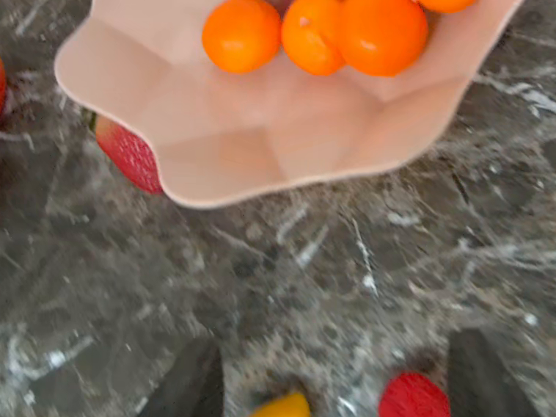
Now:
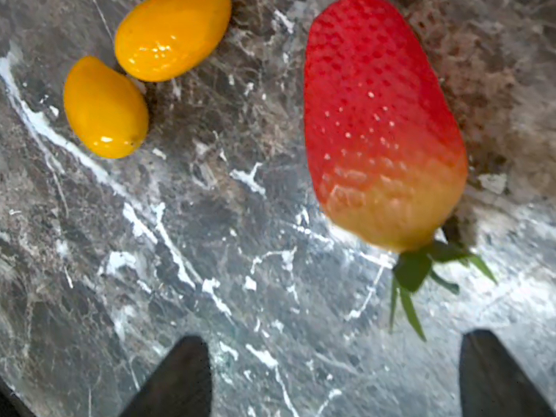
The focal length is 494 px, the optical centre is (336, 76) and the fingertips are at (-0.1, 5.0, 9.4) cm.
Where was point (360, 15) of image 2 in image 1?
[411, 389]
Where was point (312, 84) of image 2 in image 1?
out of view
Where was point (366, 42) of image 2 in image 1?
[419, 407]
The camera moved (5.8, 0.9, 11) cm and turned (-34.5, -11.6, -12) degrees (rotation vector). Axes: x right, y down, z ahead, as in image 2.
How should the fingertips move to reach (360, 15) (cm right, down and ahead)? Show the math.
In image 1: (411, 389)
Lens distortion: small, but non-square pixels can throw off triangulation
Depth ≈ 12.3 cm
Right of the camera = (x - centre x) × depth / focal length = (360 - 336) × 12.3 / 494 = 0.6 cm
Down from the camera = (y - centre y) × depth / focal length = (15 - 76) × 12.3 / 494 = -1.5 cm
Offset = (right, down, depth) - fingertips = (0.6, -1.5, 12.3) - (-0.1, 5.0, 9.4) = (0.7, -6.5, 2.9) cm
Between the fingers? no
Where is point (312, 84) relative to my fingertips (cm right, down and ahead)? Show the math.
In image 1: out of view, so can't triangulate
Depth ≈ 12.6 cm
Right of the camera = (x - centre x) × depth / focal length = (312 - 336) × 12.6 / 494 = -0.6 cm
Down from the camera = (y - centre y) × depth / focal length = (84 - 76) × 12.6 / 494 = 0.2 cm
Offset = (right, down, depth) - fingertips = (-0.6, 0.2, 12.6) - (-0.1, 5.0, 9.4) = (-0.5, -4.8, 3.2) cm
Between the fingers? no
